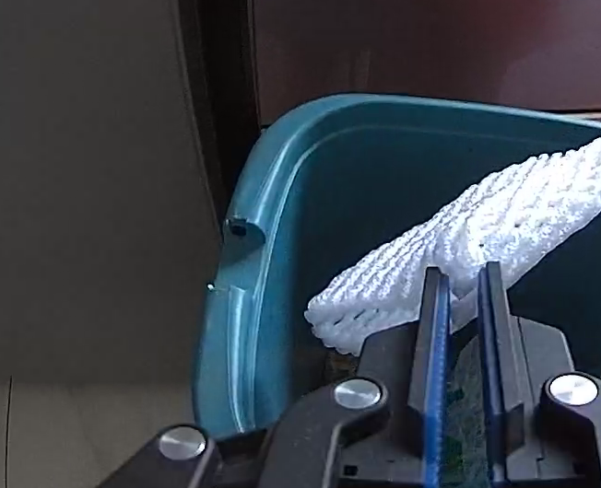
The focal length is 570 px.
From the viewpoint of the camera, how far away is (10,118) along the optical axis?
418 millimetres

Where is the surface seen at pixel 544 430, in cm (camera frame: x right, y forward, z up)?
(3.4, 7.6, -2.9)

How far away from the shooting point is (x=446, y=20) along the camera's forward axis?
478 mm

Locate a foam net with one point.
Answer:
[479,224]

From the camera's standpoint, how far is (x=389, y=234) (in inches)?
11.80

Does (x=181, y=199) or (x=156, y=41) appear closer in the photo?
(x=156, y=41)

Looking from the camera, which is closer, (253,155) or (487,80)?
(253,155)

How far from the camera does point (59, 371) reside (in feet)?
2.61

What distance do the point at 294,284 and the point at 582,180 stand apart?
0.15 m

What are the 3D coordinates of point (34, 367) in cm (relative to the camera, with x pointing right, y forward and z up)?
(-41.2, 78.6, -19.9)

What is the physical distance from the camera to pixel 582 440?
0.233 ft

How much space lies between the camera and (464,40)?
49.5 centimetres

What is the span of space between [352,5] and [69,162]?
28.4 centimetres

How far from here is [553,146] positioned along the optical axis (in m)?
0.25

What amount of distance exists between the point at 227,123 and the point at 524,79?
0.32m

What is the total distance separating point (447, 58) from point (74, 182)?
0.37 meters

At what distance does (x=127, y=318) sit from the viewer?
2.204 feet

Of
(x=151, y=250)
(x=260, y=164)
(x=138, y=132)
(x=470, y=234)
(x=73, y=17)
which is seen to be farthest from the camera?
(x=151, y=250)
